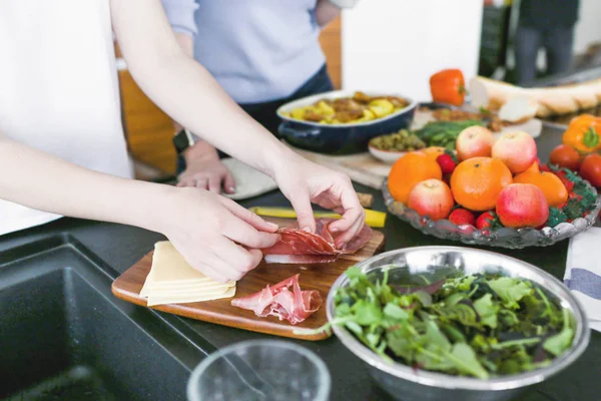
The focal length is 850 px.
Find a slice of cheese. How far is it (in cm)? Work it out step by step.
Position in the image: (179, 280)
Edge pixels: (150, 271), (232, 296)
Size in pixels = √((232 − 150)² + (296 − 271)²) = 86 px
True size ≈ 10.7 cm
Depth = focal length × true size / size in pixels = 850 × 10.7 / 86 = 105.8 cm
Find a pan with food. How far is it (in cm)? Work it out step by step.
Position in the image: (343, 120)
Edge pixels: (278, 128), (414, 111)
Size in pixels = √((414 − 278)² + (128 − 111)²) = 137 px
True size ≈ 24.3 cm
Depth = focal length × true size / size in pixels = 850 × 24.3 / 137 = 150.8 cm
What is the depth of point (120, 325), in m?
1.11
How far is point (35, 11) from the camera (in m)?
1.20
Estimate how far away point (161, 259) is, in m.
1.11
